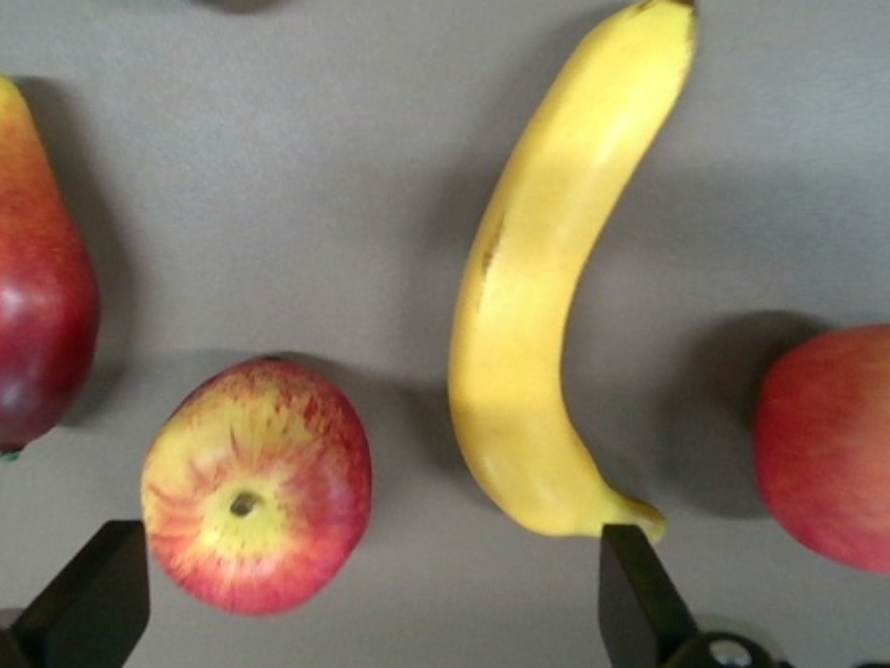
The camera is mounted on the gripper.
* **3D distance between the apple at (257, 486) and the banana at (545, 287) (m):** 0.11
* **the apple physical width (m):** 0.07
